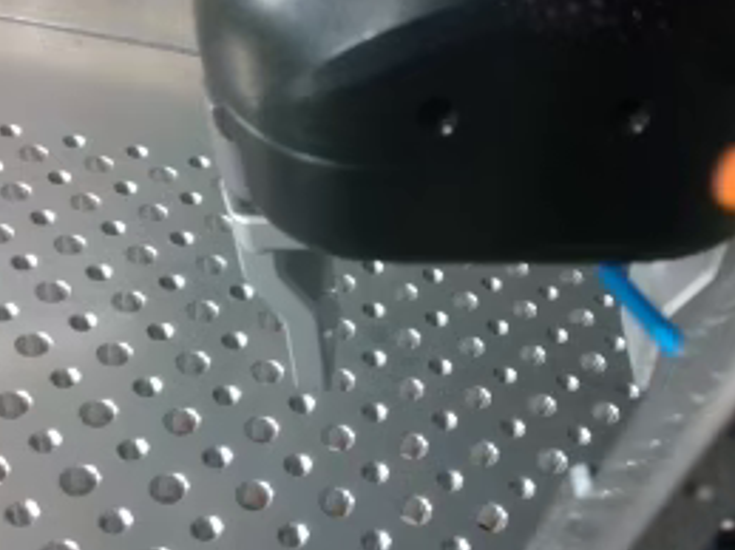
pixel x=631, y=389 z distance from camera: 26 cm
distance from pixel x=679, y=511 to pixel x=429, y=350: 19 cm
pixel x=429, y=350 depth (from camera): 26 cm
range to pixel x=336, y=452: 22 cm
